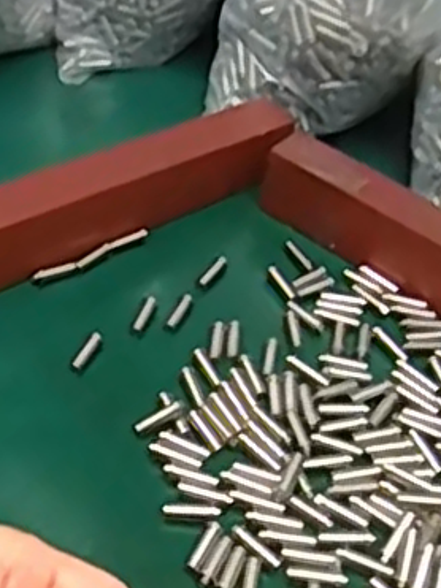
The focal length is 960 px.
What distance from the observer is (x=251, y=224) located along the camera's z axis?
19.11 inches

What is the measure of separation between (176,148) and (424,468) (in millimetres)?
188

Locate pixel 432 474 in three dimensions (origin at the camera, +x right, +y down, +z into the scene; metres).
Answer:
(0.083, 0.071, 0.385)

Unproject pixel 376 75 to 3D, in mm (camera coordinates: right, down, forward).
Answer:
(82, -115, 503)

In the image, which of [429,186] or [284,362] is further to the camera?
[429,186]

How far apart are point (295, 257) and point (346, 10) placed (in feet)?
0.44

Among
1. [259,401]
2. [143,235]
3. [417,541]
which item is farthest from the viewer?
[143,235]

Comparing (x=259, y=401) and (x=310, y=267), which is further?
(x=310, y=267)

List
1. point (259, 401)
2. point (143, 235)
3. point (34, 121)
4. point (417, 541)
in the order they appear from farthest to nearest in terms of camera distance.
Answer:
point (34, 121) → point (143, 235) → point (259, 401) → point (417, 541)

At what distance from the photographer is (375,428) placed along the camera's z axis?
15.65 inches

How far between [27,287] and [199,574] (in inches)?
6.29

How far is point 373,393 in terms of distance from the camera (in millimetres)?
411

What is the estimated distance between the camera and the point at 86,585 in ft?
0.91

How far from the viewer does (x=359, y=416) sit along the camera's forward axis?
1.316ft

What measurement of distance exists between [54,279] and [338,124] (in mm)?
194

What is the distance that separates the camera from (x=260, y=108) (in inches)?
19.93

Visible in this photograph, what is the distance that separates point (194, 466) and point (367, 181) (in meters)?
0.17

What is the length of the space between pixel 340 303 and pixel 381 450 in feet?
0.28

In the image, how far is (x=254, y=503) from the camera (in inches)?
14.21

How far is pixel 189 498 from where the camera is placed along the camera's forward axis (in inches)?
14.22

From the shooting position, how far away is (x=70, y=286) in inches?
17.22

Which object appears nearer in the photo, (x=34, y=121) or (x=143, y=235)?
(x=143, y=235)

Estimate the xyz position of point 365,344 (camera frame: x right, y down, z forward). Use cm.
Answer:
(6.4, 2.2, 43.1)
